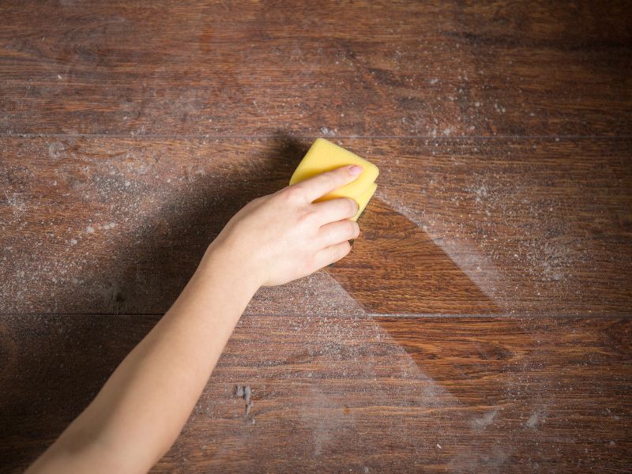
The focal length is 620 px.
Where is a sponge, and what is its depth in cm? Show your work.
Position in the image: (332, 161)
Endpoints: (305, 155), (374, 191)
Apparent span = sqrt((374 - 305)**2 + (191 - 155)**2) = 78 px
Physical span ~ 7.0 cm
Depth = focal length * physical span / apparent span = 620 * 7.0 / 78 = 55.6 cm
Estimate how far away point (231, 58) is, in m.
0.623
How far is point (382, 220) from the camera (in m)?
0.590
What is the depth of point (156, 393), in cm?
43.7
